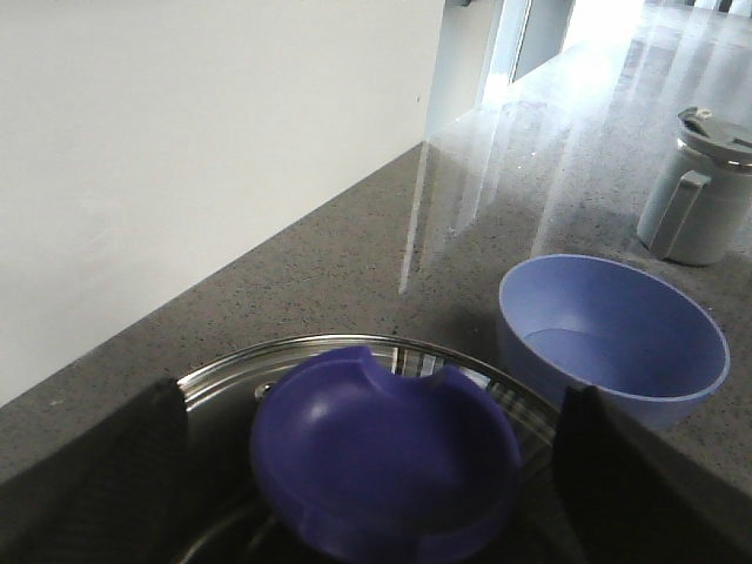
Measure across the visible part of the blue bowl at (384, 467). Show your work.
Real size ≈ 6.0 cm
Edge pixels: (252, 431), (513, 489)
Size in the image = sqrt((513 - 252)^2 + (489 - 431)^2) = 267 px
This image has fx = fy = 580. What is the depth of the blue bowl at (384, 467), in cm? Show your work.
Depth = focal length * real size / size in the image = 580 * 6.0 / 267 = 13.0 cm
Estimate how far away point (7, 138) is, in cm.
29.8
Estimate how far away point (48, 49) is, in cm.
29.9
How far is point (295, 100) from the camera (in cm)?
49.5
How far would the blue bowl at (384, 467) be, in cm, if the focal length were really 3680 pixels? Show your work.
Depth = focal length * real size / size in the image = 3680 * 6.0 / 267 = 82.7 cm
